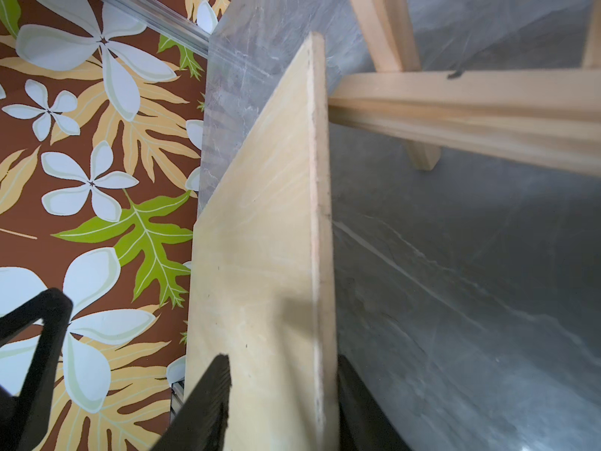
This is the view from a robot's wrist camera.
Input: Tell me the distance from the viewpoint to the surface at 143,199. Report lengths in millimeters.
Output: That's 492 mm.
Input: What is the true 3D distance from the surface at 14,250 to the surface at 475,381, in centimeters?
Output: roughly 58.3 cm
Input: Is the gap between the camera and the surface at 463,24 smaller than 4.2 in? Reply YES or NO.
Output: NO.
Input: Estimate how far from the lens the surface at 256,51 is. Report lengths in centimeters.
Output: It's about 38.4 cm away.
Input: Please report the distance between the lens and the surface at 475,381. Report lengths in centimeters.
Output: Maybe 15.0 cm.
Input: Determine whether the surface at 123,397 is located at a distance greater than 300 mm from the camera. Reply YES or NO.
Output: YES.
